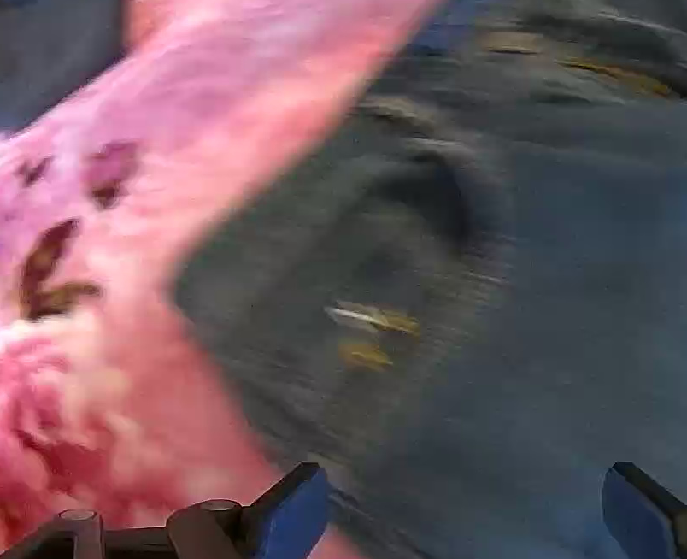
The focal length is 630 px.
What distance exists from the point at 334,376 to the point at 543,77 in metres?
0.147

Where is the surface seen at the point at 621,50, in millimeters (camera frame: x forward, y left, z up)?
(238, -114, 99)

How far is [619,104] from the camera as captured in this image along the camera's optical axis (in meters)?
0.225

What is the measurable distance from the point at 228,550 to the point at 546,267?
157 mm

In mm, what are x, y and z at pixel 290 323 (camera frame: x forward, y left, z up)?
(232, 20, -16)

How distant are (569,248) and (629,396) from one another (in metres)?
0.055

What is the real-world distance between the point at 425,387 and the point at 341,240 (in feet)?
0.221

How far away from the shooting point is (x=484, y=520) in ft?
0.586

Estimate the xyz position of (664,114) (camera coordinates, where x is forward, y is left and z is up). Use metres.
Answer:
(0.216, -0.121, 0.065)

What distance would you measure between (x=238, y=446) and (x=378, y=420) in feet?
0.173

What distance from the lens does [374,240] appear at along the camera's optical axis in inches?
9.24

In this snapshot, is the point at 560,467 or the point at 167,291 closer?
the point at 560,467

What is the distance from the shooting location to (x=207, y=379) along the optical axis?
9.25 inches

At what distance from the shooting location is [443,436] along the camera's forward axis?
194mm

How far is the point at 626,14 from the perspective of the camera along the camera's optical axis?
246 mm

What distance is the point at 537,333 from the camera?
19.8cm

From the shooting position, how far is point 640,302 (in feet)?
0.622

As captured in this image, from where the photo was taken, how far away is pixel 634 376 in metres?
0.180

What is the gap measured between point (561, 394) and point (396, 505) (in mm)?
63

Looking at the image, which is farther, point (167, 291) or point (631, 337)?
point (167, 291)

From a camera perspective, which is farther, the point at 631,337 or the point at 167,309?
the point at 167,309
